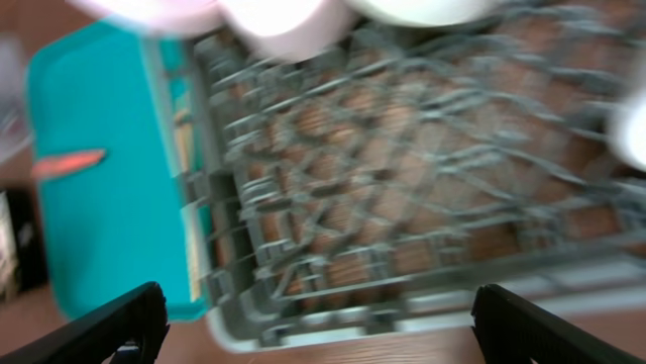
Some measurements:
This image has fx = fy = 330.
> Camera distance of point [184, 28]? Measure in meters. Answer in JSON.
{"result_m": 0.289}
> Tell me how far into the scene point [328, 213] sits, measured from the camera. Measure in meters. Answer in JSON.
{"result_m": 0.352}
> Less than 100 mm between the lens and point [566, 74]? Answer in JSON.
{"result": false}
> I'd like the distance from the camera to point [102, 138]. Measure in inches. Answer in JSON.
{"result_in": 18.4}
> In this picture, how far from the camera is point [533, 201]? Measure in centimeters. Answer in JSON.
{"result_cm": 28.3}
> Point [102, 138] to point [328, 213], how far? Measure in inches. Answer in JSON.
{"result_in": 14.0}
